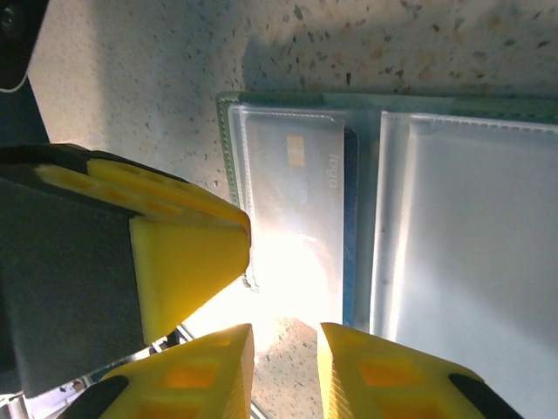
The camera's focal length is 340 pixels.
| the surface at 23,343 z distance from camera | 0.084 metres |
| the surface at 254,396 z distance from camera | 0.260 metres |
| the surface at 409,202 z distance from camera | 0.100 metres |
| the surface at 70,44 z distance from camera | 0.301 metres |
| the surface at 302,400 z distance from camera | 0.206 metres |
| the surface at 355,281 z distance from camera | 0.126 metres |
